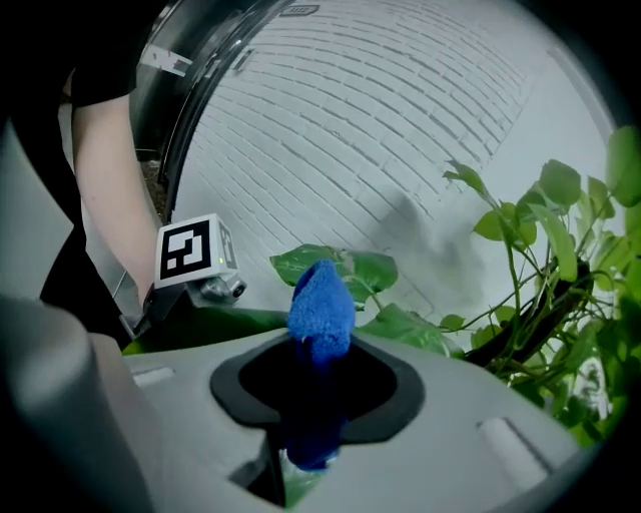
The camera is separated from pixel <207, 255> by 110 mm.
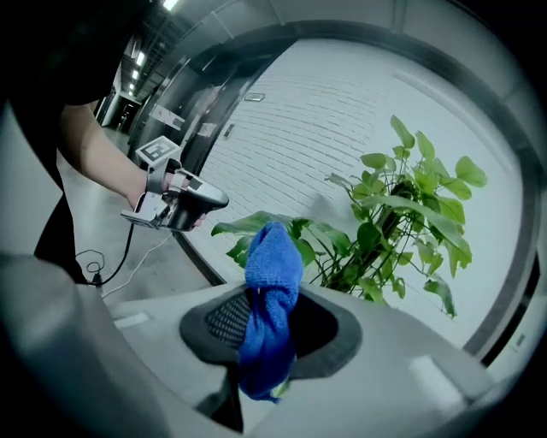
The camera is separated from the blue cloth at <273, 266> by 83 mm.
